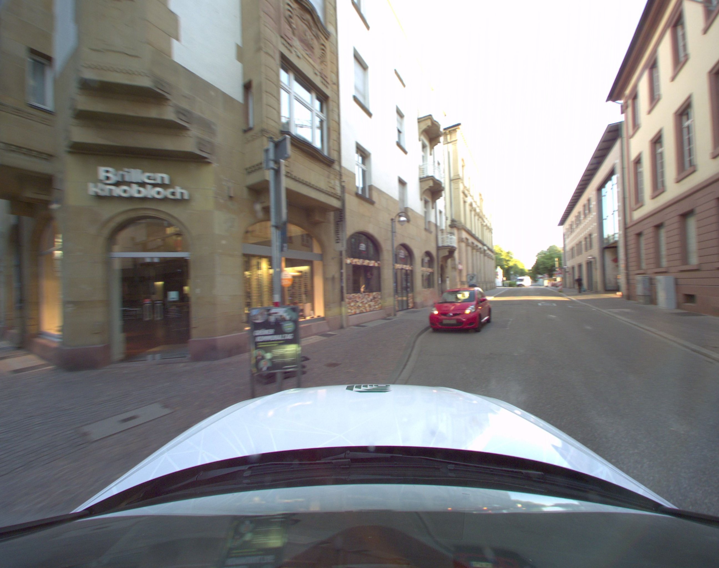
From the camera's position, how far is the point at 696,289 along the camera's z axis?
10.4 metres

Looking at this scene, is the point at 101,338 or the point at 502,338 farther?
the point at 502,338

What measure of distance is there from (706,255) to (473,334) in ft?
31.6

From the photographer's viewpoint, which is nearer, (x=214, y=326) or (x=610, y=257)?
(x=214, y=326)

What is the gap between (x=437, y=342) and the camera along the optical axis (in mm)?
7359

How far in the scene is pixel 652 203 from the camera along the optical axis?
14.1 metres

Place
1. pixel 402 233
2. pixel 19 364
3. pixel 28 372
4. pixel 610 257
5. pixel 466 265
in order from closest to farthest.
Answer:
1. pixel 28 372
2. pixel 19 364
3. pixel 402 233
4. pixel 610 257
5. pixel 466 265

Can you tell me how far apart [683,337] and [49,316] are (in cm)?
1679

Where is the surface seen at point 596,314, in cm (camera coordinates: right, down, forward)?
(1037, 142, 1204)

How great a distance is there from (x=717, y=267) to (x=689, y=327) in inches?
134

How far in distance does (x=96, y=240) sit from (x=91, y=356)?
223 centimetres

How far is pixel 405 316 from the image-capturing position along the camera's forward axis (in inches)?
502

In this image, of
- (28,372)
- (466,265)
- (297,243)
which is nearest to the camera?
(28,372)

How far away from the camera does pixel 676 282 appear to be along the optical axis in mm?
11925

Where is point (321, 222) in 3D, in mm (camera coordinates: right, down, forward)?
(-1360, -1853, 8405)

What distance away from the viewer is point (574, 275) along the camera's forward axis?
132 feet

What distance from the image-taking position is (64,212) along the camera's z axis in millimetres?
5456

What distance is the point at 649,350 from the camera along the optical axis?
19.2 ft

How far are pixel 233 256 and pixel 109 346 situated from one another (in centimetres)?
293

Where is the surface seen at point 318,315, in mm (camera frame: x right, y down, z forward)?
(-1610, 1128, 9401)

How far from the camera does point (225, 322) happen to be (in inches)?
235

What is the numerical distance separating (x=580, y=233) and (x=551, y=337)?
116 ft
